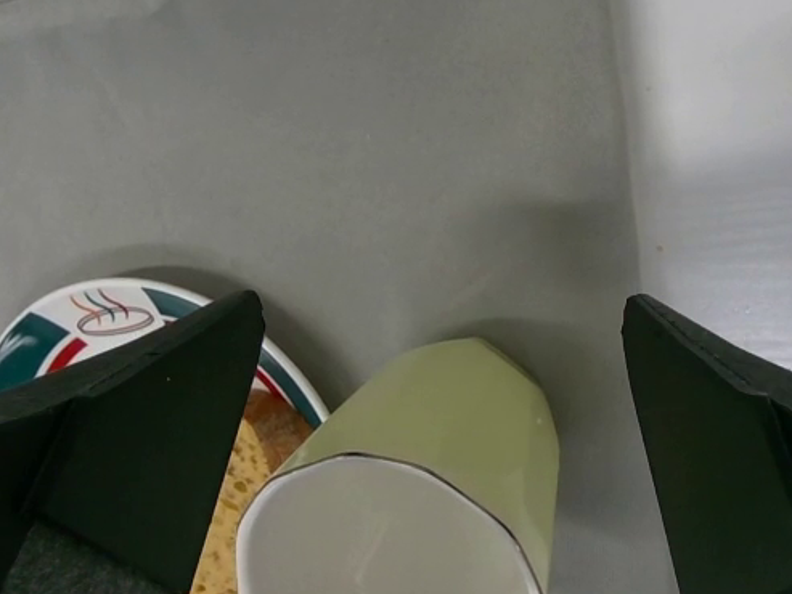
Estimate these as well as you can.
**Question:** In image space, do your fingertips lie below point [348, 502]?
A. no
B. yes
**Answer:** A. no

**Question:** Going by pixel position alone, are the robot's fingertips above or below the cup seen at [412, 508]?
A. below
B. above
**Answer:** B. above

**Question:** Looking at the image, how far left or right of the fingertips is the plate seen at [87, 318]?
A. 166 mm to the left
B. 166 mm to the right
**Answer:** A. 166 mm to the left

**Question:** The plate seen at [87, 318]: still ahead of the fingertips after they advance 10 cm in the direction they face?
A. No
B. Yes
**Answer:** A. No

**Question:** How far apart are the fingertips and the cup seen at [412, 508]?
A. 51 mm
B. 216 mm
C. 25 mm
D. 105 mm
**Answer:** A. 51 mm

